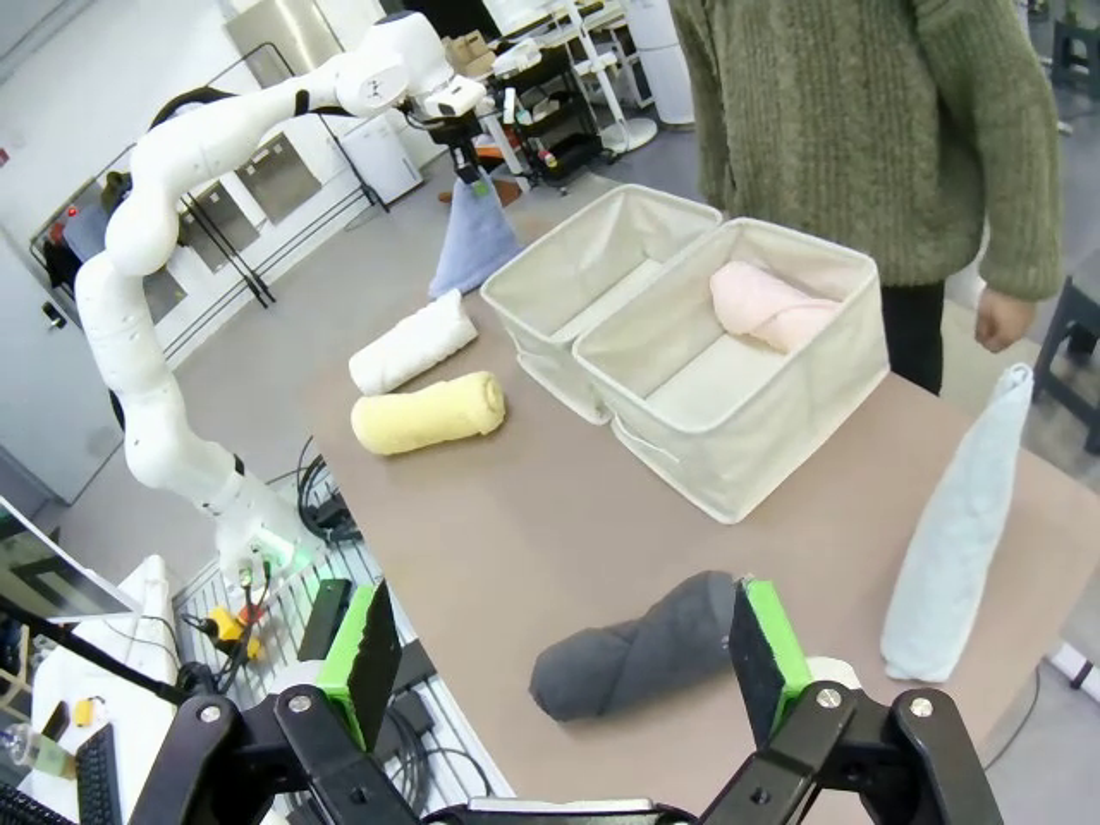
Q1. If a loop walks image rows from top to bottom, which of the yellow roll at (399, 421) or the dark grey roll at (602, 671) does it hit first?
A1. the yellow roll

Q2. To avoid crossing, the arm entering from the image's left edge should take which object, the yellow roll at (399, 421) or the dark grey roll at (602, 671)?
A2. the yellow roll

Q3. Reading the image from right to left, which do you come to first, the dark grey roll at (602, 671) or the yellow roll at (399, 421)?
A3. the dark grey roll

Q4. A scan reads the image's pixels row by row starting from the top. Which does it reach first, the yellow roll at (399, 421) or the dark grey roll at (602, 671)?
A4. the yellow roll

